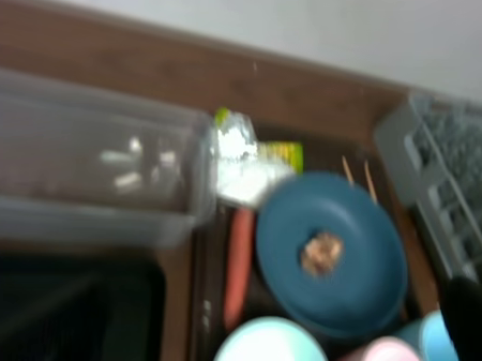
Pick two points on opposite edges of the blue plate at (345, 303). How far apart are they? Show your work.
Real size ≈ 19.9 cm
Edge pixels: (293, 180), (370, 334)
Size in the image = sqrt((370 - 293)^2 + (334 - 180)^2) = 172 px
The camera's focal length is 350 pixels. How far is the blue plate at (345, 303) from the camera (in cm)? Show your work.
Depth = focal length * real size / size in the image = 350 * 19.9 / 172 = 40.5 cm
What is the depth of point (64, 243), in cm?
34.8
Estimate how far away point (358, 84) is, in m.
0.707
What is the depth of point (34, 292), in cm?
31.9
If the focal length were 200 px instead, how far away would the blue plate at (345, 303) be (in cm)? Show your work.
Depth = focal length * real size / size in the image = 200 * 19.9 / 172 = 23.1 cm
